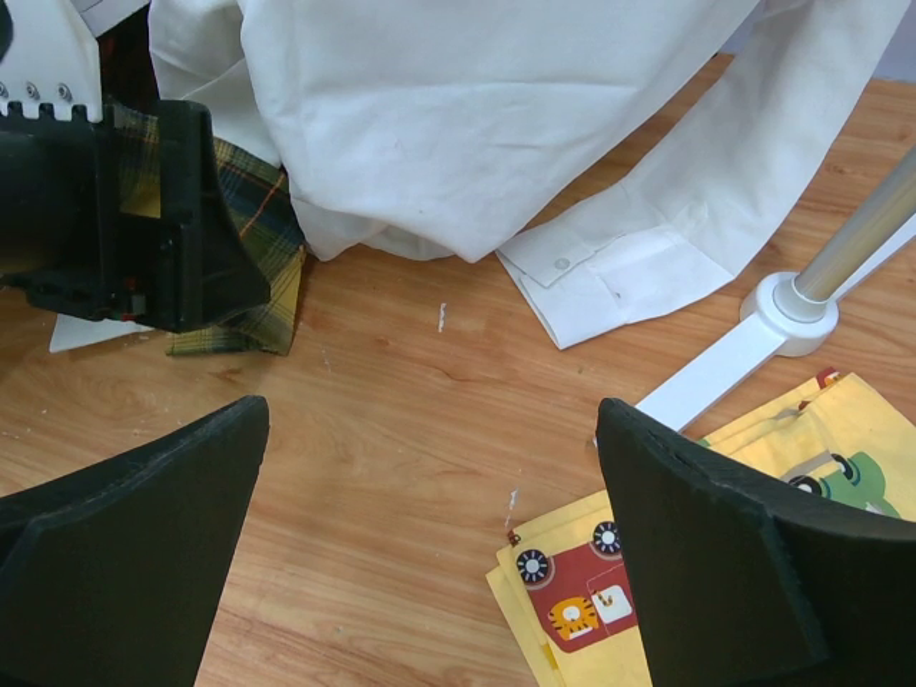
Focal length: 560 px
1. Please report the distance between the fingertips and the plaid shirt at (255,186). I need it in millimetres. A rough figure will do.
298 mm
